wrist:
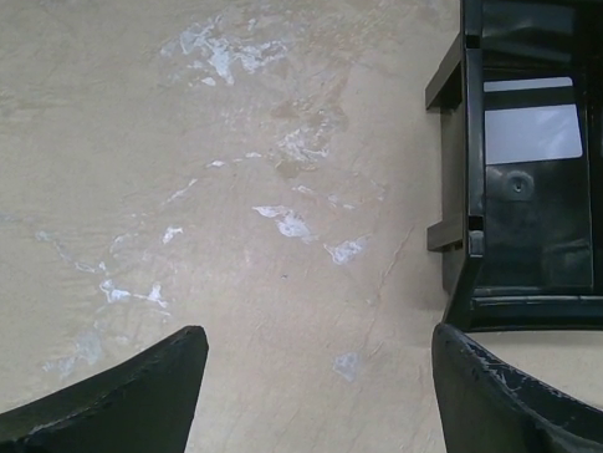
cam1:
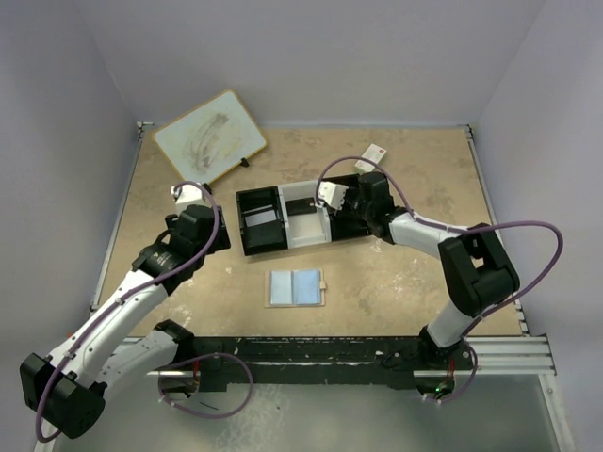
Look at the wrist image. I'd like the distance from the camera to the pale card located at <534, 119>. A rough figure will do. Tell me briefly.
I'd estimate 303 millimeters.
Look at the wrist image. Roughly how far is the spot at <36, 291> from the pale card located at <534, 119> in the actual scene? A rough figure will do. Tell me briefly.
Approximately 326 millimeters.
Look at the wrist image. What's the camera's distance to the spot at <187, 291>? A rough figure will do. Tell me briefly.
298 millimeters from the camera.
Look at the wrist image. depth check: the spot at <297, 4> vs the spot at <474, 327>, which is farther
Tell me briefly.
Probably the spot at <297, 4>.
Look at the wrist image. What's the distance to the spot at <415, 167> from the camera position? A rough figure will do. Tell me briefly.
306 millimeters or so.
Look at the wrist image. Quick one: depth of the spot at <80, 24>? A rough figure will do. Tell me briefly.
Roughly 321 millimeters.
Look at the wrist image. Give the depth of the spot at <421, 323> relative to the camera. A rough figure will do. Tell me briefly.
It's about 293 millimeters away.
